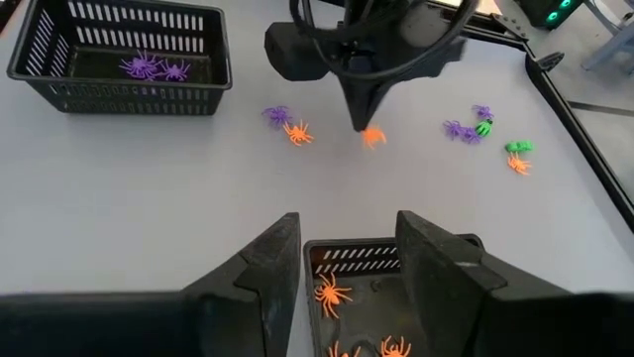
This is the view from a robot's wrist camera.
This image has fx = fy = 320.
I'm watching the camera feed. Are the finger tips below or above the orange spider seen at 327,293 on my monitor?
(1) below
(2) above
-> (2) above
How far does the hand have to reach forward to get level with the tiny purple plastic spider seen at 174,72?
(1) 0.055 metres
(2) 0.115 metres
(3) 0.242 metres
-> (3) 0.242 metres
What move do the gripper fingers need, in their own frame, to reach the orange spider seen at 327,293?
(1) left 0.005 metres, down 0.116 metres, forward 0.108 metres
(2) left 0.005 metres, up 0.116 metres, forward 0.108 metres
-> (1) left 0.005 metres, down 0.116 metres, forward 0.108 metres
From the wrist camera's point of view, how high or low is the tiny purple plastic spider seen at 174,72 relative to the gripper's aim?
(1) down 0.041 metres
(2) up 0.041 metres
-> (2) up 0.041 metres
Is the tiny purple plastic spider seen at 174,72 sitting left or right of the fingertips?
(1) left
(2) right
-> (1) left
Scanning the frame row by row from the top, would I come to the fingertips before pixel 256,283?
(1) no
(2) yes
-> (2) yes
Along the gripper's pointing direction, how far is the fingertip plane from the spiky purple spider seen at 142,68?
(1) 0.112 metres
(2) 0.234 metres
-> (2) 0.234 metres
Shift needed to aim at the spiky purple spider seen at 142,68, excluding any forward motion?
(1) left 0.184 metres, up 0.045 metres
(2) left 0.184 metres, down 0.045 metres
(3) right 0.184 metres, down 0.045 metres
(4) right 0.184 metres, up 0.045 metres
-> (1) left 0.184 metres, up 0.045 metres
